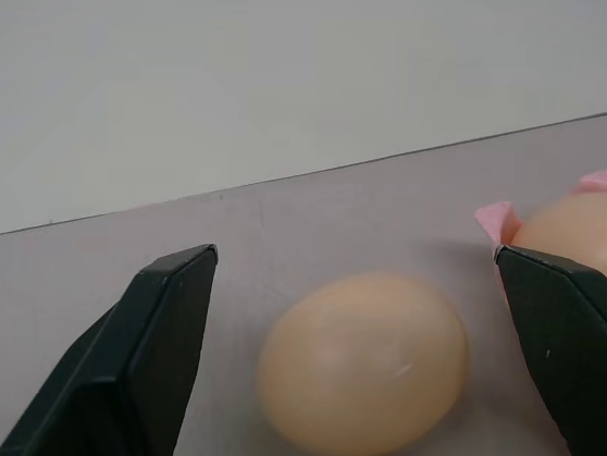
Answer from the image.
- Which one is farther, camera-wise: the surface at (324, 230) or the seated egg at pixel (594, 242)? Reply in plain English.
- Between the seated egg at pixel (594, 242) and the surface at (324, 230), the one that lies farther from the camera is the surface at (324, 230).
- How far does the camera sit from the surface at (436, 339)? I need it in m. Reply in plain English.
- The surface at (436, 339) has a depth from the camera of 0.090 m.
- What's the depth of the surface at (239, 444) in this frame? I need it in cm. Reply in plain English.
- The surface at (239, 444) appears at a camera distance of 9.1 cm.
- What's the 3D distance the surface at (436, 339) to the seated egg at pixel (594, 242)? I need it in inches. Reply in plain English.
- The surface at (436, 339) and the seated egg at pixel (594, 242) are 1.6 in apart.
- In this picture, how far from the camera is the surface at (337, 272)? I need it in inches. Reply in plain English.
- The surface at (337, 272) lies at roughly 5.2 in from the camera.
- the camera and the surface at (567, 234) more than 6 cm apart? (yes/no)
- Yes
